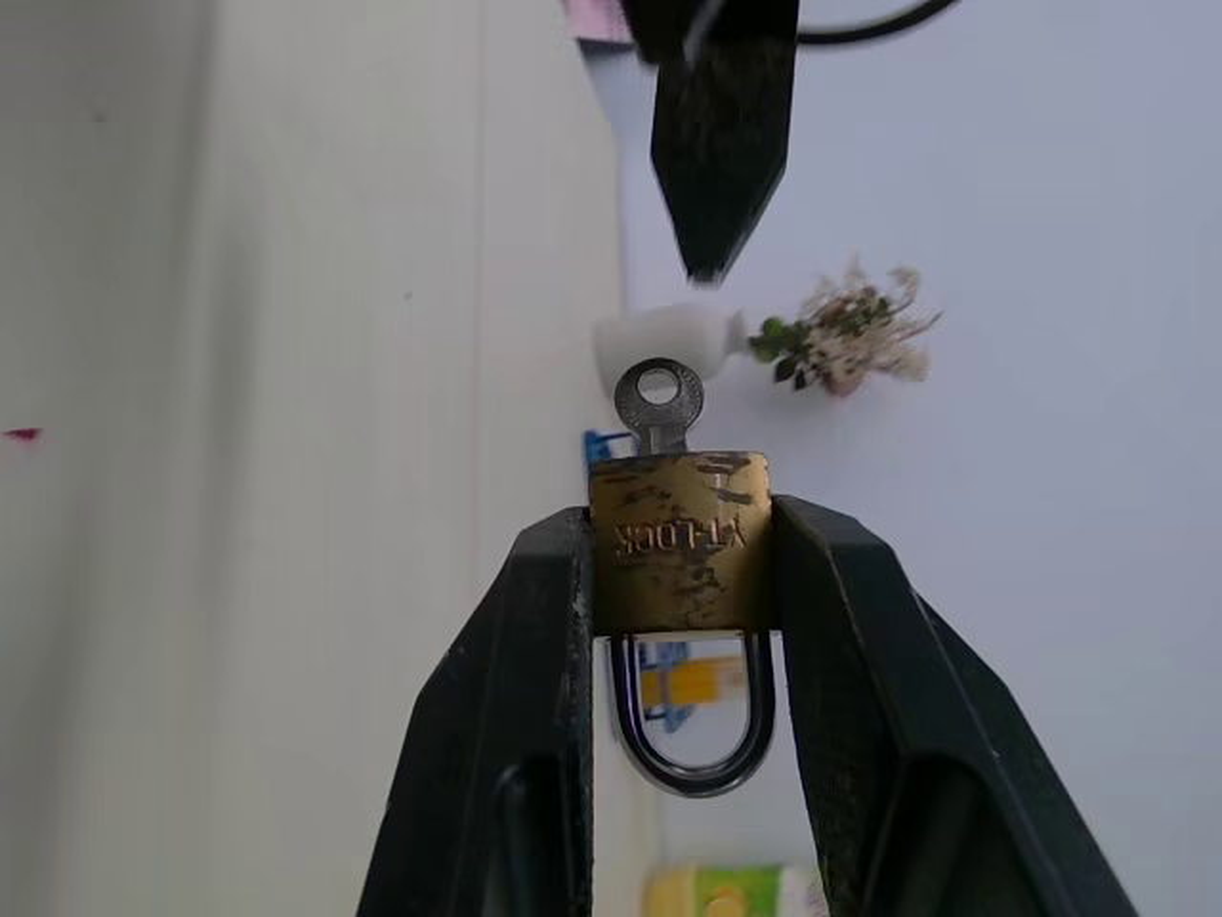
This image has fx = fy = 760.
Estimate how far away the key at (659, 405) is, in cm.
11.4
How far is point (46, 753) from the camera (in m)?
0.149
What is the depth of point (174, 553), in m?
0.187
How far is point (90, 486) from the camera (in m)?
0.167
